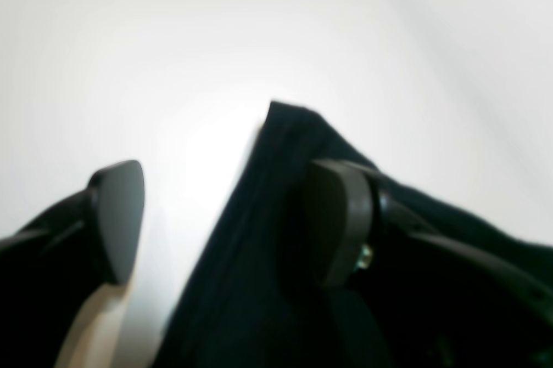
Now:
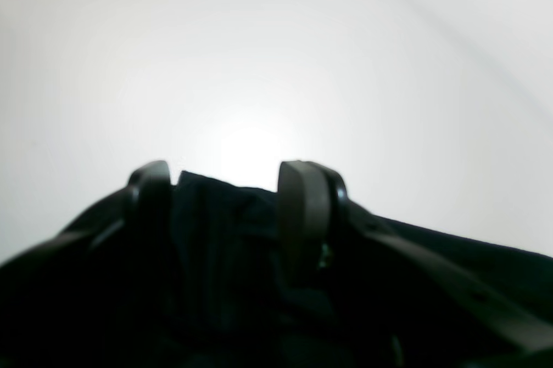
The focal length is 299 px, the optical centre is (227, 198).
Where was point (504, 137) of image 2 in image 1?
out of view
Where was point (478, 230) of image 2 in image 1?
out of view
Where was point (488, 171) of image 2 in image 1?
out of view
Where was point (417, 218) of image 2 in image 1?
out of view
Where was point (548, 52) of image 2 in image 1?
out of view
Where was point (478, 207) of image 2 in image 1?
out of view
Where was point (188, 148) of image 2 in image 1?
out of view
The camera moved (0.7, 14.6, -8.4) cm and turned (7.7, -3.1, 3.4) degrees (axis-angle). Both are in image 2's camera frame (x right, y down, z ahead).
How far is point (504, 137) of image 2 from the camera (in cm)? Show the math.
Same point in image 1: out of view, so can't triangulate
Estimated depth ≈ 20.4 cm
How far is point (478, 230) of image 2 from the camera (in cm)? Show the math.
Same point in image 1: out of view, so can't triangulate
Estimated depth ≈ 18.4 cm
